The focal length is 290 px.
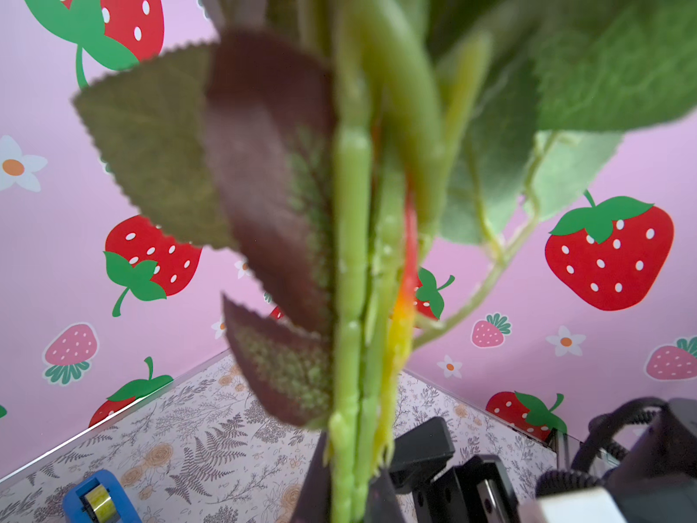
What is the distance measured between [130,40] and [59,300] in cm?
36.2

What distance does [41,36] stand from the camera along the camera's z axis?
35.4cm

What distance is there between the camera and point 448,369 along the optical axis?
0.720 metres

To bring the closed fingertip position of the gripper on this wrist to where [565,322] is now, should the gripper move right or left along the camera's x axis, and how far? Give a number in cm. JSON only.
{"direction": "right", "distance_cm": 42.3}

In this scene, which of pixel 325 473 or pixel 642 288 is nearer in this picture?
pixel 325 473

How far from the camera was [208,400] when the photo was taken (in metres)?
0.585

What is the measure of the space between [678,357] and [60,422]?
102.4 cm

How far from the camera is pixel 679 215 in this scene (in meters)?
0.453

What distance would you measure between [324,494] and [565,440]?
0.758 meters

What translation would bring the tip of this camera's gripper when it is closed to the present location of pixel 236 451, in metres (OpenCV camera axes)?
(-0.194, 0.254, 0.404)

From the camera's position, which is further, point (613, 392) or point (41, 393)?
point (613, 392)

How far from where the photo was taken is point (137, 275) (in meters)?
0.508

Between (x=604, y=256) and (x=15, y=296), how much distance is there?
89.5cm

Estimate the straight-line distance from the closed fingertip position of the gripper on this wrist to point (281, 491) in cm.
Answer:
46.8

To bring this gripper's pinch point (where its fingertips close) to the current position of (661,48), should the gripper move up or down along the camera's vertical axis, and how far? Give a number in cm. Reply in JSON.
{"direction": "up", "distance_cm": 8.7}

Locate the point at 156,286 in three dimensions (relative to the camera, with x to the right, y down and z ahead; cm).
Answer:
(-35.3, 4.3, 54.0)

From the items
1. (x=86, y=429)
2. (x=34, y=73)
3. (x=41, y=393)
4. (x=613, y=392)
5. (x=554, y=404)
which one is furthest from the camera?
(x=554, y=404)

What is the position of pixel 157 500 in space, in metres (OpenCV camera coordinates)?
(-0.282, 0.330, 0.422)

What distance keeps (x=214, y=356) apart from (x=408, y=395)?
1.518ft

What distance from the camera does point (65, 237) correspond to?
41.2cm

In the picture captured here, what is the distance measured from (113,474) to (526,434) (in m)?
0.744

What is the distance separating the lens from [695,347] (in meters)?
0.476

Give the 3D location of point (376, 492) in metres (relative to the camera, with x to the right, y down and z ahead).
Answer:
(0.007, 0.050, 0.066)

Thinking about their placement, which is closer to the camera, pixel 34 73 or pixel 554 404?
pixel 34 73

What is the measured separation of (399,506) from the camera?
6.1cm

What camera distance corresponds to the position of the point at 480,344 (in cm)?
66.2

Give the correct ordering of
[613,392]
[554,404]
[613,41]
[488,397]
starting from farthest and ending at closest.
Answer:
1. [488,397]
2. [554,404]
3. [613,392]
4. [613,41]
